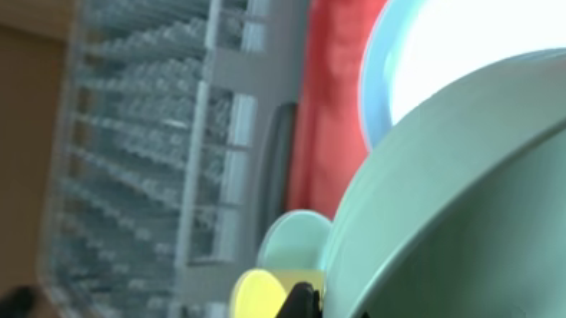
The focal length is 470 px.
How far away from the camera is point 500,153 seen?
0.061 metres

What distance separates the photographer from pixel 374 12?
0.373 meters

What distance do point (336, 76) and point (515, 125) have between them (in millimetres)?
348

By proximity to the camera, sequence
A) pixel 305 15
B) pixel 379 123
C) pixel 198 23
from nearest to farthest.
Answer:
pixel 379 123 → pixel 305 15 → pixel 198 23

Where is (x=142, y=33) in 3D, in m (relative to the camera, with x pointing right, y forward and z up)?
(-0.198, 0.670, 0.179)

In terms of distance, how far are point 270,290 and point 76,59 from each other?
1.911 ft

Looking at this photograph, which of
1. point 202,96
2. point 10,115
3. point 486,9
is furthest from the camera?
point 10,115

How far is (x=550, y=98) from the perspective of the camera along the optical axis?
64mm

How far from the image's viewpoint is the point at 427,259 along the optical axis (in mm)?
130

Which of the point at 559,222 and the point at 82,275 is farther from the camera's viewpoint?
the point at 82,275

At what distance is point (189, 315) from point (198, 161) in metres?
0.134

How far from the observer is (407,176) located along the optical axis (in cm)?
8.0

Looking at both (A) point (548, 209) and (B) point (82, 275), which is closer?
(A) point (548, 209)

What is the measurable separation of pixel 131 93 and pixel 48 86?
1.122 ft

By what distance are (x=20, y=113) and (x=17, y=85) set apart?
56mm

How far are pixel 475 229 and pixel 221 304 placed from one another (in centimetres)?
33.4

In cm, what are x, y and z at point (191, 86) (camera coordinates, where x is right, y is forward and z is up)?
(-10.8, 56.3, 8.7)

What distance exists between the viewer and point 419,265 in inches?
5.12

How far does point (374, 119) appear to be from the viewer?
34.1cm

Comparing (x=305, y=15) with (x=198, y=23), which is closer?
(x=305, y=15)

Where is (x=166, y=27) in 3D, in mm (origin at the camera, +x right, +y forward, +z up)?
(-152, 622, 174)

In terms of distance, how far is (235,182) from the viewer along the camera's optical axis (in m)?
0.419

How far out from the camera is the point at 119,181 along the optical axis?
67.9 centimetres
